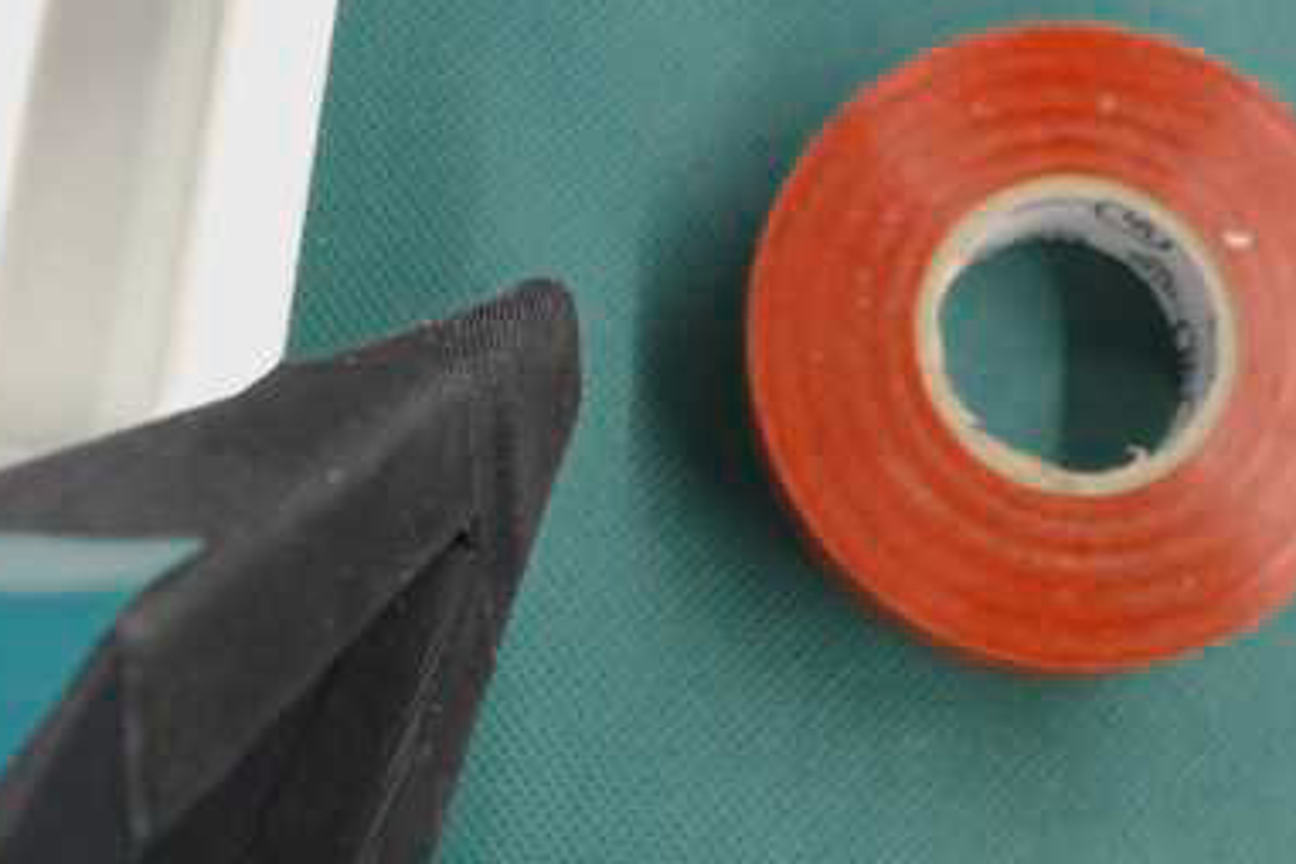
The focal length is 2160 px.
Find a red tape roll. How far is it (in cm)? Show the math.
Location: (1103, 137)
Endpoints: (1006, 666), (1113, 28)
Size in the image = √((1113 - 1006)² + (666 - 28)²) = 647 px
Actual size ≈ 7.3 cm
Depth = focal length · actual size / size in the image = 2160 · 7.3 / 647 = 24.4 cm
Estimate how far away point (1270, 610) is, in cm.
23.2
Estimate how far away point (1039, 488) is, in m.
0.233
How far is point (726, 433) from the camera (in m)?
0.249
